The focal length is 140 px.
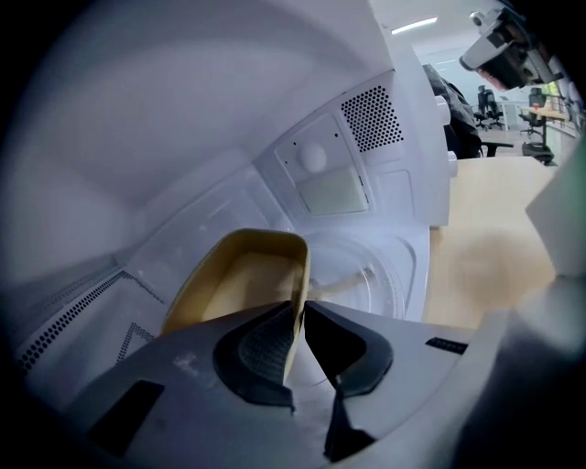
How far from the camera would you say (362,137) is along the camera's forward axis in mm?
121

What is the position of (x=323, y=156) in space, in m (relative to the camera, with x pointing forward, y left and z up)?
(0.164, -0.038, 0.101)

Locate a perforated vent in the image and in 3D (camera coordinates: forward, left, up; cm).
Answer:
(372, 118), at (10.1, -7.6, 11.3)

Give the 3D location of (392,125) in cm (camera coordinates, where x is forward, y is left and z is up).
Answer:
(9.4, -9.2, 10.3)

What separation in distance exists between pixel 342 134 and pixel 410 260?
0.158 metres

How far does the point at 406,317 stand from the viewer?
0.296 feet

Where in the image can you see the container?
[243, 275]

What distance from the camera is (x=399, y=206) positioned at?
0.144 m

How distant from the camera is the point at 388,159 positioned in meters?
0.120

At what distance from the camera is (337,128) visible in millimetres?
129

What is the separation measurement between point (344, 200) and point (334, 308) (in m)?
0.149

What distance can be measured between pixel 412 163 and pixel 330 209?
0.129 metres

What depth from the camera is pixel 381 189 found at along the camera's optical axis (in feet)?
0.479

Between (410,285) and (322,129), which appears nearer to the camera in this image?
(410,285)

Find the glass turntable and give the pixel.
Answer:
(366,275)

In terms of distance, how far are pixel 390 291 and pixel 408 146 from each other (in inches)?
5.62

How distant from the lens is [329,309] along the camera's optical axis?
0.086 metres

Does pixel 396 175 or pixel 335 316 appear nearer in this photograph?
pixel 335 316

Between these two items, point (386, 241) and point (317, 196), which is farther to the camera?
point (317, 196)

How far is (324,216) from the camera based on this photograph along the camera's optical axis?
0.233 m
